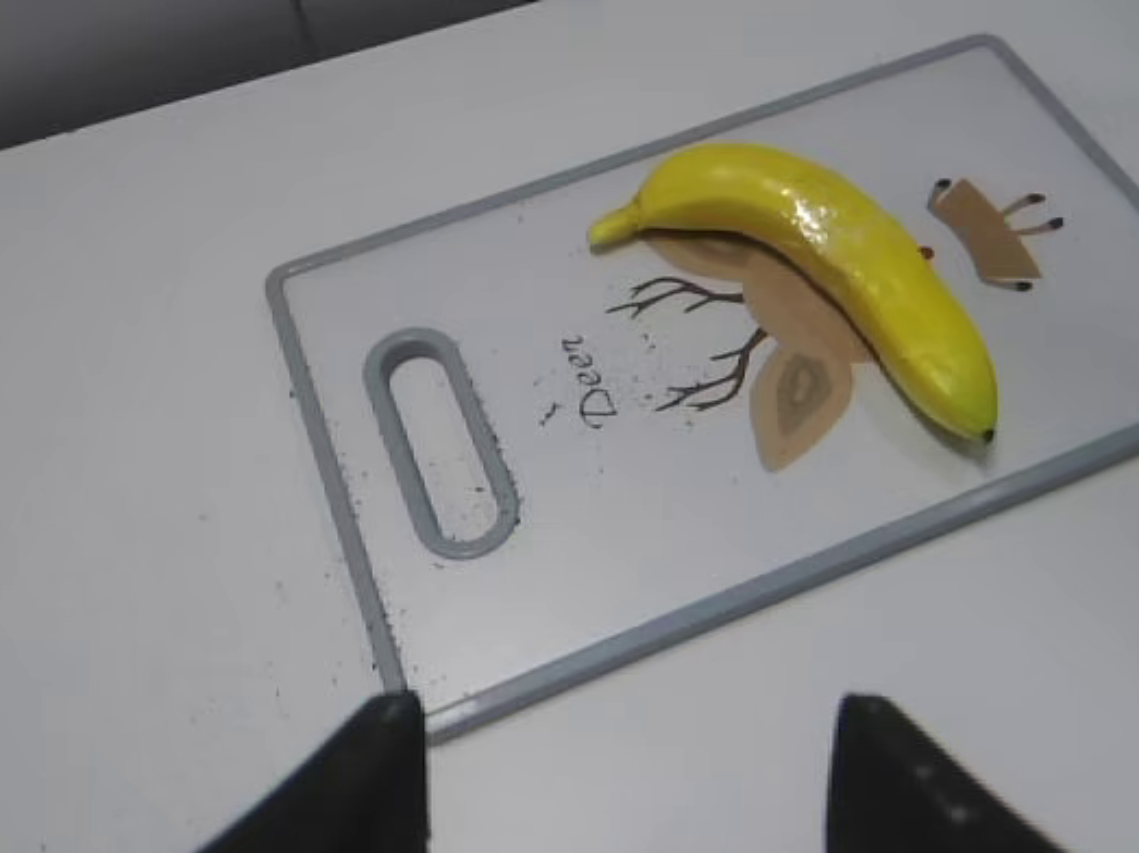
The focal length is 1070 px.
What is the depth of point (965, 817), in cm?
9.0
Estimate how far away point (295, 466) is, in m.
0.425
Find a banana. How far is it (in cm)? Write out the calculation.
Pixel: (774, 196)
Edges: (649, 176), (986, 350)
Apparent size = √((986 − 649)² + (350 − 176)²) = 379 px
Real size ≈ 15.0 cm
Distance = focal length × real size / apparent size = 1070 × 15.0 / 379 = 42.3 cm
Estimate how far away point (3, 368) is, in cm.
46.3
